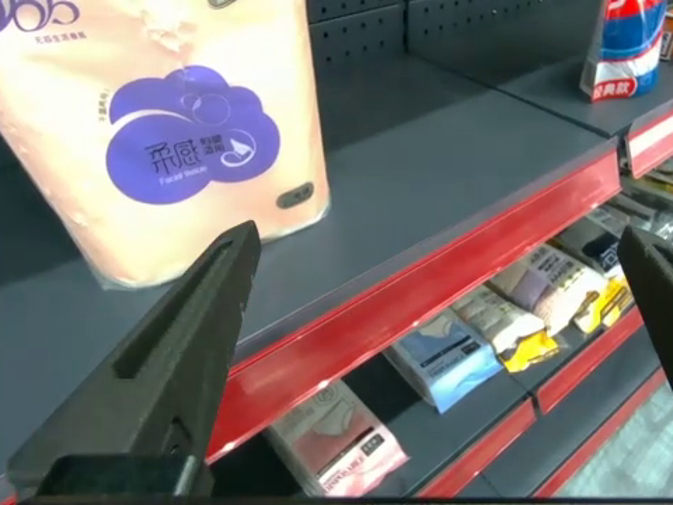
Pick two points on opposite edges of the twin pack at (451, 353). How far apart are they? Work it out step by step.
Physical size ≈ 12.6 cm
Edges: (411, 383), (478, 334)
Size in the image = √((478 − 411)² + (383 − 334)²) = 83 px
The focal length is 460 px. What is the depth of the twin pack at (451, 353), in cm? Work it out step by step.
Depth = focal length × physical size / size in the image = 460 × 12.6 / 83 = 69.8 cm
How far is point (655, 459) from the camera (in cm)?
109.7
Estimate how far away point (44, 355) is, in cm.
25.6
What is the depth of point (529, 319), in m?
0.73
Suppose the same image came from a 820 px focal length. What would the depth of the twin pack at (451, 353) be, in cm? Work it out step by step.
Depth = focal length × physical size / size in the image = 820 × 12.6 / 83 = 124.5 cm
